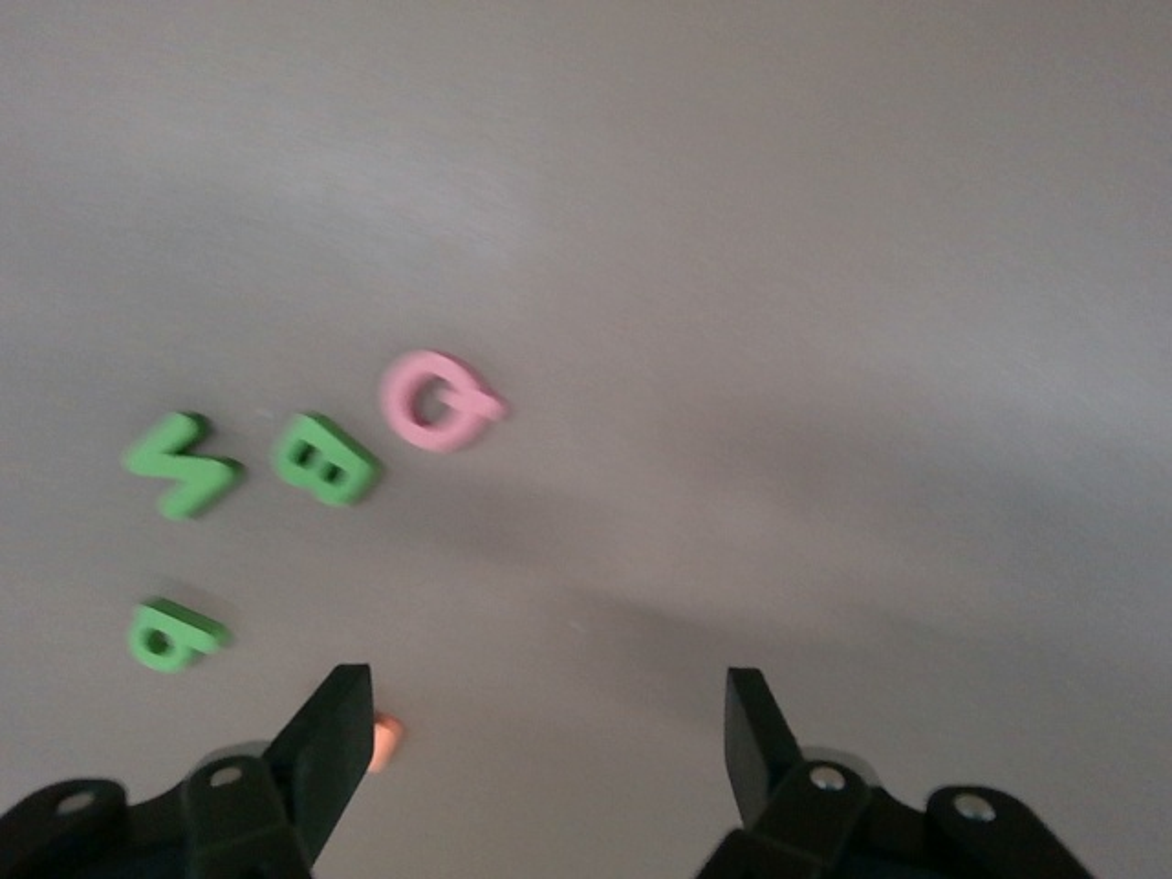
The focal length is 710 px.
Q: Do you know how wide the pink letter is? Tell me briefly.
A: Something like 3.7 centimeters.
Q: Depth to the pink letter, please. Tell me briefly.
A: It's roughly 24.6 centimeters from the lens.
